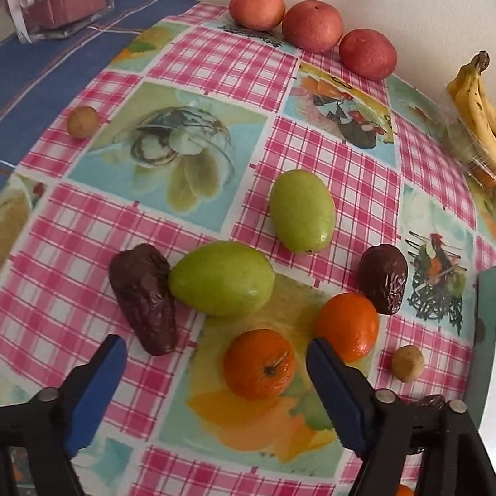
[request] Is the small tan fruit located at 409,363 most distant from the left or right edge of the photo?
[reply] Left.
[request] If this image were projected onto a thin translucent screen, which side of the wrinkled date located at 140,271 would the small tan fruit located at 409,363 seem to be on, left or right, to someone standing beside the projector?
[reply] Right.
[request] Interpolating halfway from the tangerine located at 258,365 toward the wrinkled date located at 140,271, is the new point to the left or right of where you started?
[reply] Left.
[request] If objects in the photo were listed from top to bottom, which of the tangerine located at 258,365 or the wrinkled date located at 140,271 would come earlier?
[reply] The wrinkled date.
